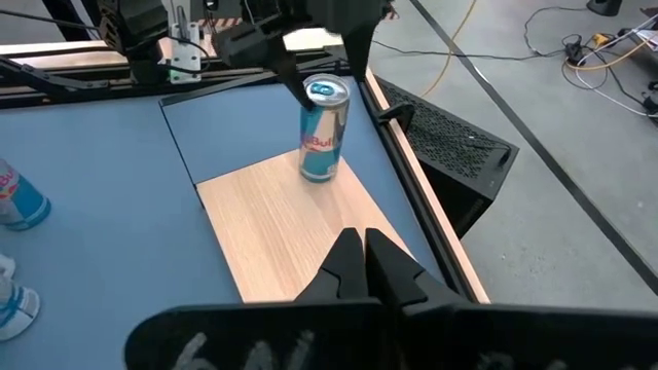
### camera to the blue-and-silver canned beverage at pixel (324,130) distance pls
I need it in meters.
0.36 metres

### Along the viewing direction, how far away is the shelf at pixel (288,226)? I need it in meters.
0.40 metres

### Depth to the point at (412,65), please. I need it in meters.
2.09 metres

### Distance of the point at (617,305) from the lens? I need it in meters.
1.28 metres

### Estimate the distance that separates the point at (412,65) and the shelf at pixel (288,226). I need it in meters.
1.95 metres

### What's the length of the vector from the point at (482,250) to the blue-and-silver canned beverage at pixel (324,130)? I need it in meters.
1.24 metres

